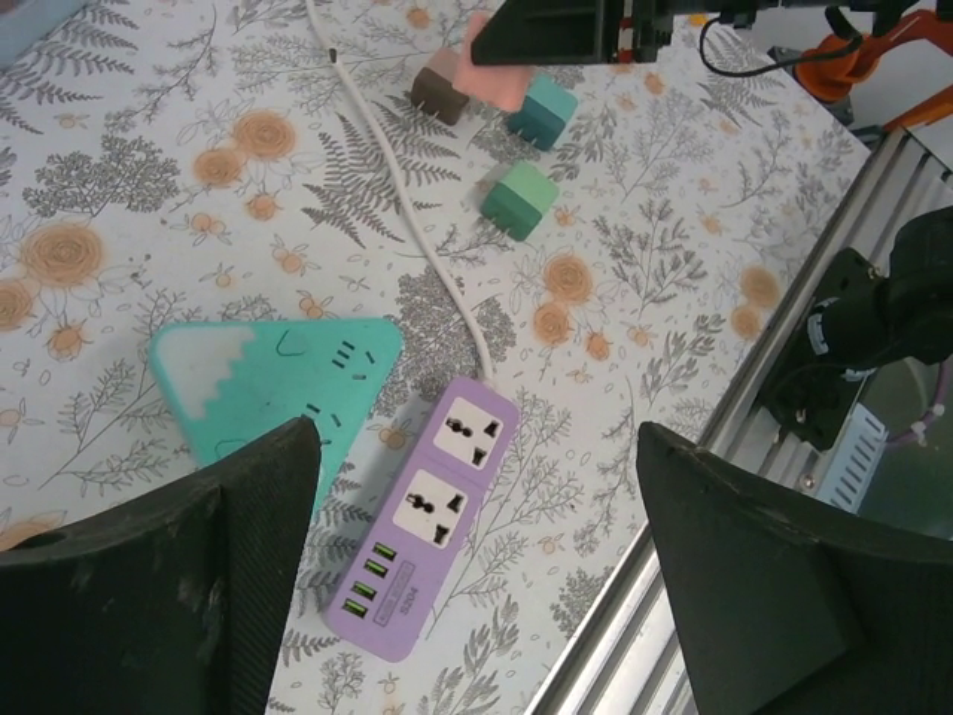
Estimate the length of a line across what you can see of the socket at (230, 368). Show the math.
Actual span ≈ 11.7 cm
Opposite edges: (152, 338), (364, 421)
Span in the image = √((364 − 152)² + (421 − 338)²) = 228 px
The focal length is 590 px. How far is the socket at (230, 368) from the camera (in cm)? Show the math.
Distance = focal length × actual span / span in the image = 590 × 11.7 / 228 = 30.3 cm
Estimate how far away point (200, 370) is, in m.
0.298
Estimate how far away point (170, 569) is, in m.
0.079
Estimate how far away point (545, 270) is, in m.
0.435
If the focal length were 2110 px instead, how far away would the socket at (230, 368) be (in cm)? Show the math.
Distance = focal length × actual span / span in the image = 2110 × 11.7 / 228 = 108.3 cm
